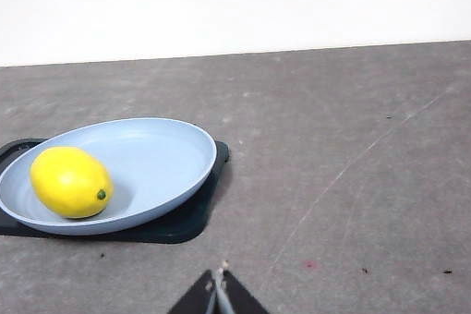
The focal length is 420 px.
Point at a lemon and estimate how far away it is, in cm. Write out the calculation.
Position in the image: (71, 182)
Edges: (35, 158), (105, 205)
Apparent size = sqrt((105 - 35)^2 + (205 - 158)^2) = 84 px
Physical size: about 6.9 cm
Distance from the camera = focal length * physical size / apparent size = 420 * 6.9 / 84 = 34.5 cm
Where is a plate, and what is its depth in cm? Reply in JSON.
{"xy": [159, 160], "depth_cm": 42.4}
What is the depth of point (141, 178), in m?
0.400
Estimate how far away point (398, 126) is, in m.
0.457
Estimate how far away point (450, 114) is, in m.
0.465
